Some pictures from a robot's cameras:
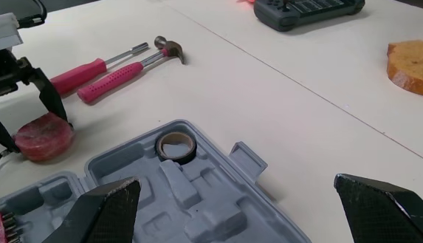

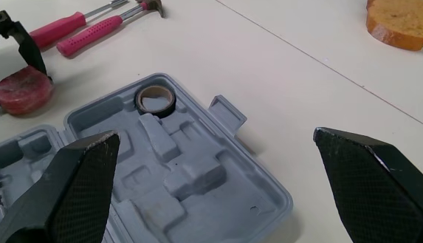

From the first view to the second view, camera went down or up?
Down

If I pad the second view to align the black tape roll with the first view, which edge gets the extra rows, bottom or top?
Top

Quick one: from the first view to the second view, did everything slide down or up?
Up

